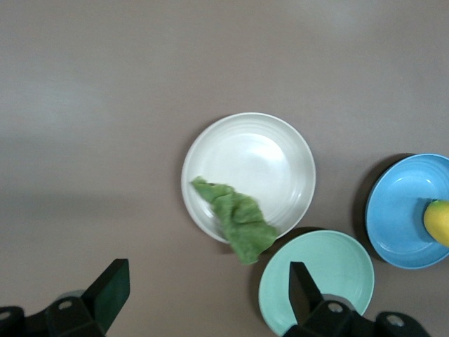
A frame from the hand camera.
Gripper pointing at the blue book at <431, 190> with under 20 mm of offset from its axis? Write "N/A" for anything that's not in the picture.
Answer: N/A
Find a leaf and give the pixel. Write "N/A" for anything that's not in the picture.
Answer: <236, 218>
